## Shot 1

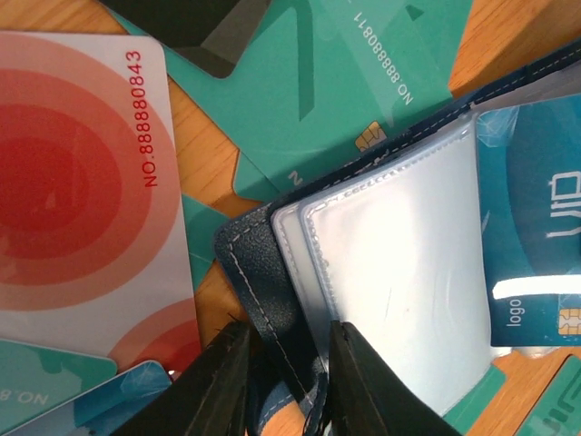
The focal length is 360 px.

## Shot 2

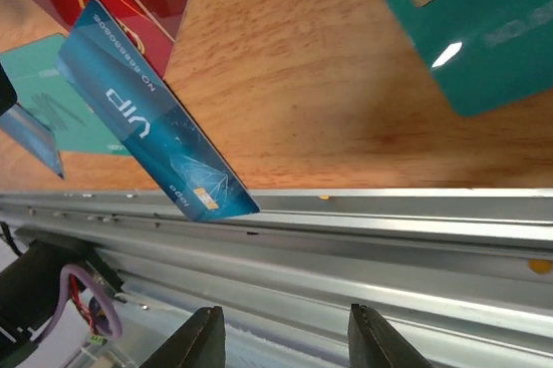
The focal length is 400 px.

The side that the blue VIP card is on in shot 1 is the right.
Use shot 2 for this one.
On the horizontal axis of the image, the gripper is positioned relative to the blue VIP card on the right.
